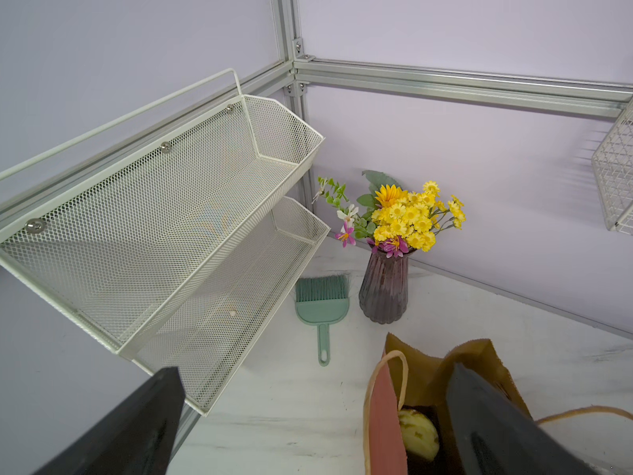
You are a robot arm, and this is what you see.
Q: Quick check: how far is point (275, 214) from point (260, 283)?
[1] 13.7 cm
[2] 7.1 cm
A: [1]
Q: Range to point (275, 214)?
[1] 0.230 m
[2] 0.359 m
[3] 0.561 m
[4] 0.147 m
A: [3]
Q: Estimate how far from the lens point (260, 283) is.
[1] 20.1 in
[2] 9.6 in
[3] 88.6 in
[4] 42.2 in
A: [1]
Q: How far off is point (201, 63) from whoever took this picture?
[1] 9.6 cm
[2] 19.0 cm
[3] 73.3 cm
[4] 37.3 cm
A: [4]
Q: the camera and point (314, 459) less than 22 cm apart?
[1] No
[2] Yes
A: [1]
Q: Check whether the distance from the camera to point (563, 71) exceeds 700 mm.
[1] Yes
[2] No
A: [2]
